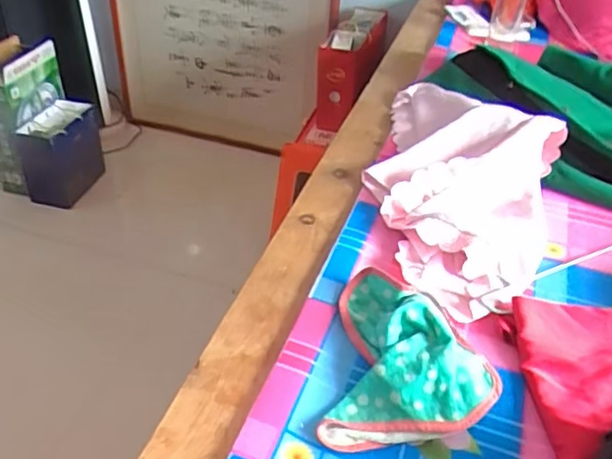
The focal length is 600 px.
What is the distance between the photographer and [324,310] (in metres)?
0.765

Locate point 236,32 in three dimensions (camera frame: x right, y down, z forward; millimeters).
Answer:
(-233, -664, 2018)

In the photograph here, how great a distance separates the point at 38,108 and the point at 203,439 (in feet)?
5.557

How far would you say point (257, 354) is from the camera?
0.713 m

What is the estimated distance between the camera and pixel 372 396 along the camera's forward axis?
663 millimetres

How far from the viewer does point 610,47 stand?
1.571 meters

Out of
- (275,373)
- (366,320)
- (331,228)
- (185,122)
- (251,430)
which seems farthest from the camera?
(185,122)

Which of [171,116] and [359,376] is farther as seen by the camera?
[171,116]

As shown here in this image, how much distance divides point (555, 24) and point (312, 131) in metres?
0.701

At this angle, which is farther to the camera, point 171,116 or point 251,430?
point 171,116

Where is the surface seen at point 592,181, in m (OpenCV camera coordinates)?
(0.489, -0.082, 1.024)

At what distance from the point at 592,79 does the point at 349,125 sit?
1.584 feet

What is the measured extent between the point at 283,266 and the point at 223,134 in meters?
1.529

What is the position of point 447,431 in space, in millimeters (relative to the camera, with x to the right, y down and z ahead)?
(153, 218, 647)

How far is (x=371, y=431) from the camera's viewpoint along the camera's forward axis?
2.105 feet

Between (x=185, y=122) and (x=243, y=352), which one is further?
(x=185, y=122)

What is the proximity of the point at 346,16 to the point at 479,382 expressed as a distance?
1.281 metres

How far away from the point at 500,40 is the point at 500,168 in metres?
0.702

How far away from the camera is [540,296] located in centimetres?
83.0

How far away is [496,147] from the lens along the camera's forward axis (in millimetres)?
1018

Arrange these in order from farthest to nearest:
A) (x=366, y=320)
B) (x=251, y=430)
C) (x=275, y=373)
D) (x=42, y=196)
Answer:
(x=42, y=196) > (x=366, y=320) > (x=275, y=373) > (x=251, y=430)

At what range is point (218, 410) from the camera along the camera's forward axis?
0.655 m

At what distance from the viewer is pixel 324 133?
69.10 inches
